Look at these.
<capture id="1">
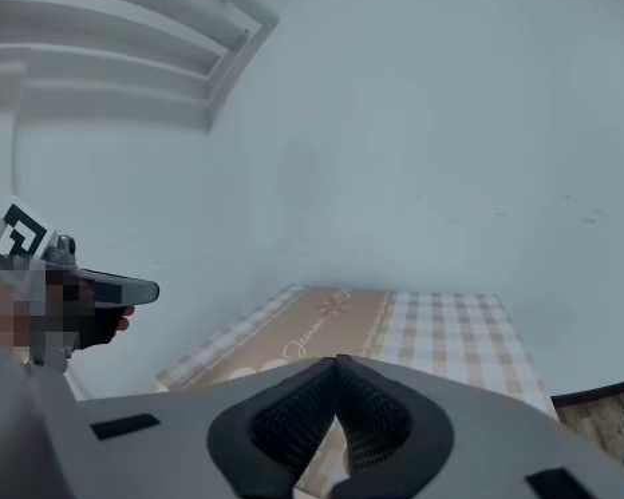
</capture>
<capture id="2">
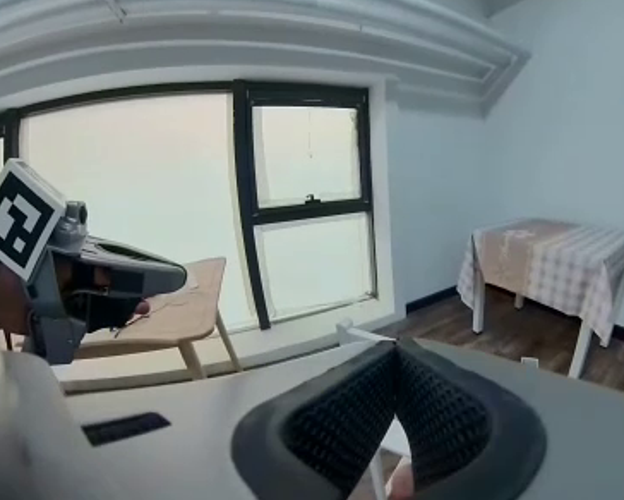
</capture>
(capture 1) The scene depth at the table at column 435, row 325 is 41.6 cm.
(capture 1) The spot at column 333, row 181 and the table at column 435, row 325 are 61.1 cm apart.
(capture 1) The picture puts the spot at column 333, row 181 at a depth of 76.4 cm.
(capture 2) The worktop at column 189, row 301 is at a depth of 100.2 cm.
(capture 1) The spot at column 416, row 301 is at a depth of 54.6 cm.
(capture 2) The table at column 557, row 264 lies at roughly 82.9 cm from the camera.
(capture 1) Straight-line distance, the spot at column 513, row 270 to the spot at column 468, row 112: 56.3 cm.
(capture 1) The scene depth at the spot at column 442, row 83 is 49.5 cm.
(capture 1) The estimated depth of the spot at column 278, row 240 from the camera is 94.6 cm.
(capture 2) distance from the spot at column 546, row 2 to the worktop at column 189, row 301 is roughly 272.7 cm
